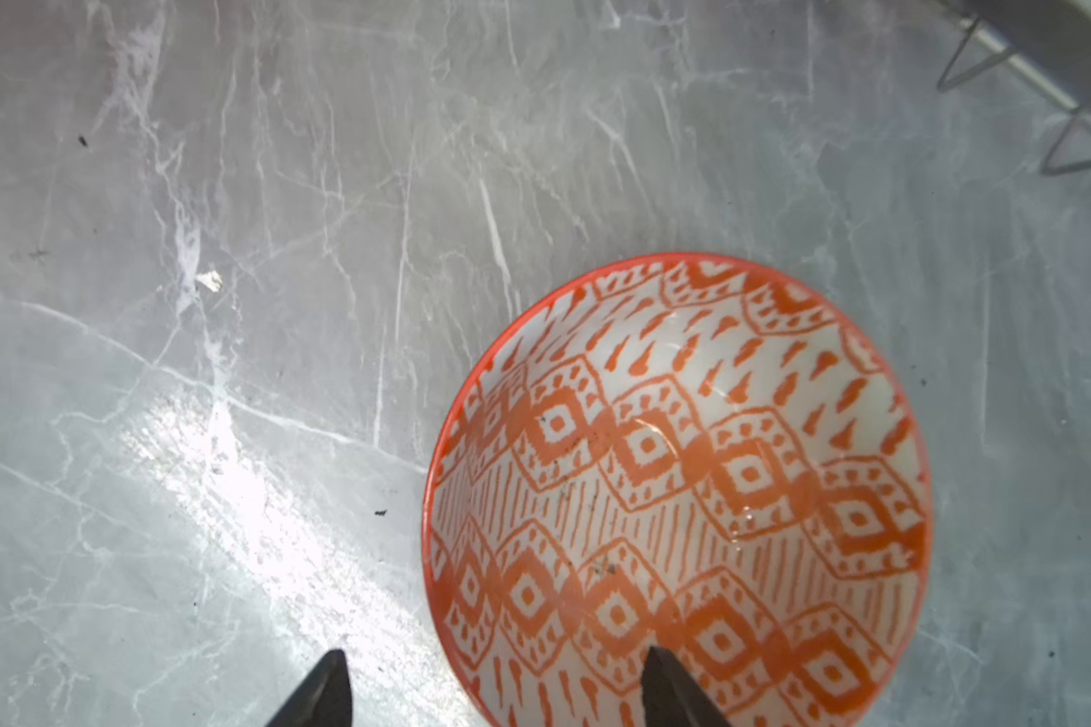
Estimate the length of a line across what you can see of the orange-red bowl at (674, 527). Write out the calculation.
Actual size: about 12.0 cm
Opposite edges: (424, 576), (930, 472)
Size in pixels = sqrt((930 - 424)^2 + (576 - 472)^2) = 517 px
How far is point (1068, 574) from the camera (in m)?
0.180
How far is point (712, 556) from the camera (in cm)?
15.5
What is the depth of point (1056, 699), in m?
0.181
